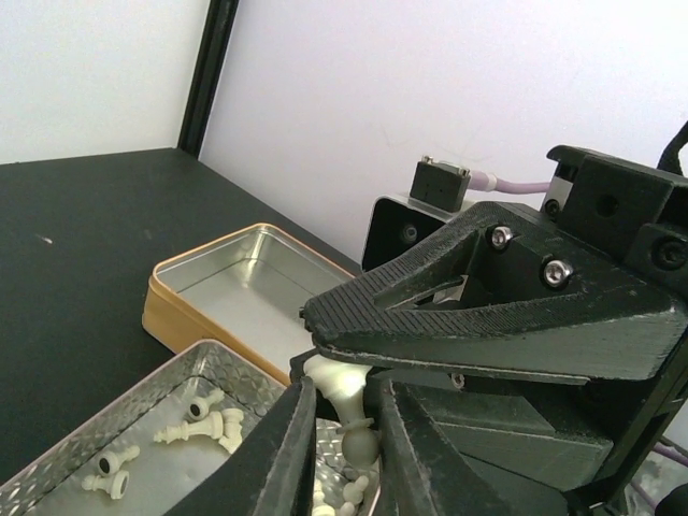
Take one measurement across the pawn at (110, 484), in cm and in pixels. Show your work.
Real span ≈ 2.6 cm
Edge pixels: (82, 484), (127, 484)
Apparent span = 127 − 82 = 45 px
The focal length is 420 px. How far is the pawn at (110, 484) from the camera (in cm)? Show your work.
Distance from the camera = focal length × real span / apparent span = 420 × 2.6 / 45 = 24.3 cm
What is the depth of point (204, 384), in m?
0.346
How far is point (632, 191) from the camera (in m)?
0.110
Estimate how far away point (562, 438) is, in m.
0.103
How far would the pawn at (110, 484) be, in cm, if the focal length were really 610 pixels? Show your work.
Distance from the camera = focal length × real span / apparent span = 610 × 2.6 / 45 = 35.2 cm
